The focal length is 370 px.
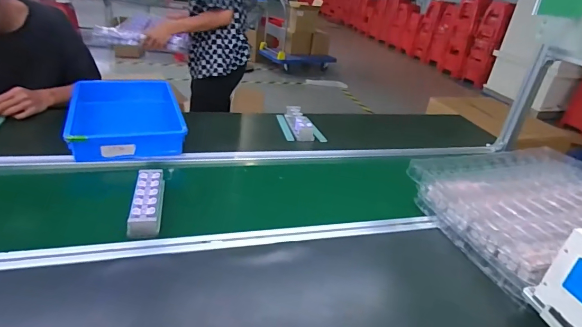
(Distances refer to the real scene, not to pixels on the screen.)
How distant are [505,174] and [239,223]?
0.724m

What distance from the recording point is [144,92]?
128.3 cm

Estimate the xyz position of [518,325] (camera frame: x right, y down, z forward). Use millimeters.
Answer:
(417, 297, 685)

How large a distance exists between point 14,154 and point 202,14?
90.7 centimetres

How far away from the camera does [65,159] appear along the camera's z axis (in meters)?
1.359

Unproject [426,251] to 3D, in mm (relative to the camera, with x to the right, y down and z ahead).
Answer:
(299, 193, 817)

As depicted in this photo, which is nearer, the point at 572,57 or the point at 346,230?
the point at 346,230

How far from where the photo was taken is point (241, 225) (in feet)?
3.248

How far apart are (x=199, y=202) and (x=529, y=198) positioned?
32.38 inches

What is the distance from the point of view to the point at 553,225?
797 mm

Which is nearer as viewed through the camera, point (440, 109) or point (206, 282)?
point (206, 282)

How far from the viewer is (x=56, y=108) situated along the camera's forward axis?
51.33 inches

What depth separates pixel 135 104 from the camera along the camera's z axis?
1272 mm

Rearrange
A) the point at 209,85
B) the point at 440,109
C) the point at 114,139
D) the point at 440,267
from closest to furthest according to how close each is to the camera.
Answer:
the point at 440,267 < the point at 114,139 < the point at 209,85 < the point at 440,109

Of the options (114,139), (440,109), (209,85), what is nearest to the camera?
(114,139)

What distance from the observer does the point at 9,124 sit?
45.59 inches

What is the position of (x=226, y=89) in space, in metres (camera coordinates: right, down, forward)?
(-0.314, -0.359, 1.757)

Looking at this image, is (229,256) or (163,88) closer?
(229,256)

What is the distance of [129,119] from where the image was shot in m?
1.275

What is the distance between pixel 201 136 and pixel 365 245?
28.96 inches

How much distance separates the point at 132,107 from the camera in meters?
1.264

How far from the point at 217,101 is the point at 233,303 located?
48.02 inches

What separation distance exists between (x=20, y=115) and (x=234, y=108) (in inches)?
51.72
